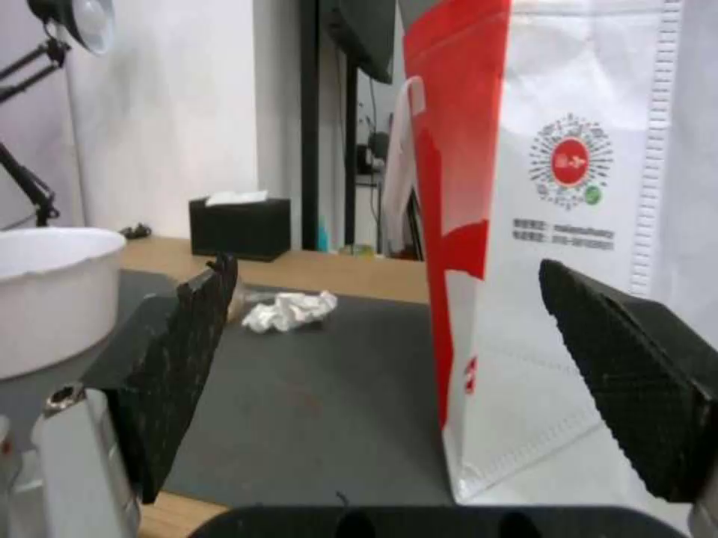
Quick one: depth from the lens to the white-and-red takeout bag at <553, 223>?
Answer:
The range from the camera to the white-and-red takeout bag at <553, 223> is 22.3 centimeters.
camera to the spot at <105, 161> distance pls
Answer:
The estimated depth of the spot at <105, 161> from the camera is 104.2 centimeters.
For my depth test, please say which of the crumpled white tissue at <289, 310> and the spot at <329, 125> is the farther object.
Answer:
Of the crumpled white tissue at <289, 310> and the spot at <329, 125>, the one farther from the camera is the spot at <329, 125>.
